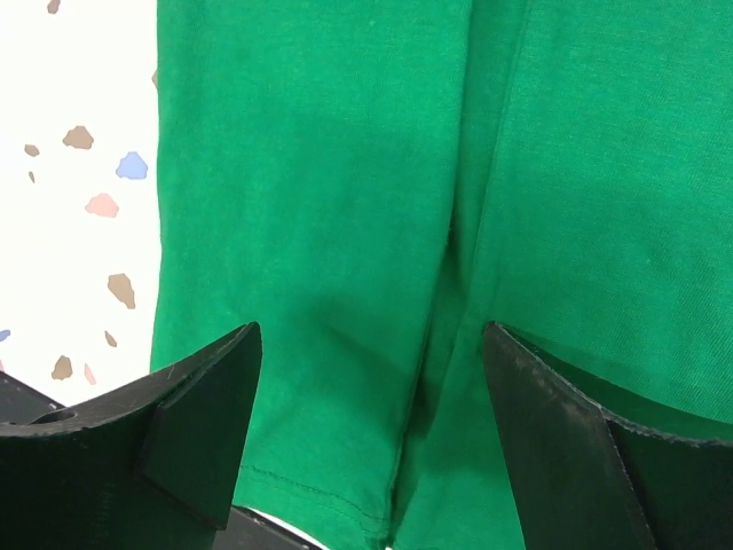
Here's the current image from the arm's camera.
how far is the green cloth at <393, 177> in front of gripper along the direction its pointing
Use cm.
That'd be 3.7 centimeters.
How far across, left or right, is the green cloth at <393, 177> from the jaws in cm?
Looks like 0.7 centimeters right.
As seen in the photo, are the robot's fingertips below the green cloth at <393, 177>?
Yes.
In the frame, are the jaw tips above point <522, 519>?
Yes.
